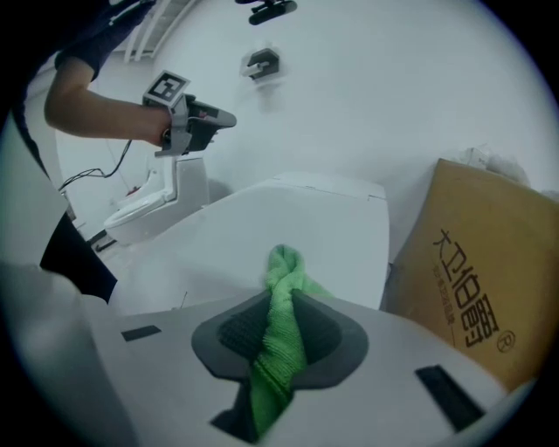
The spot at (314, 330) is how far from the camera?
About 7.2 centimeters
Where along the depth axis is the green cloth at (281, 341), counting from the camera?
About 8.0 centimeters
Which is closest to the camera between the toilet lid at (288, 228) and the spot at (261, 122)?
The toilet lid at (288, 228)
Please determine whether the spot at (385, 200) is closer to the camera than the spot at (186, 211). (Y/N)
Y
So how far away from us is the spot at (201, 259) in this picture?
About 16.5 centimeters
Where along the depth axis is the spot at (329, 260), counting from the camera?
About 15.7 centimeters
Distance, the toilet lid at (288, 228) to the green cloth at (281, 341)?
About 16.3 centimeters
Is the spot at (272, 212) less than 13 centimeters from the camera? (Y/N)
N
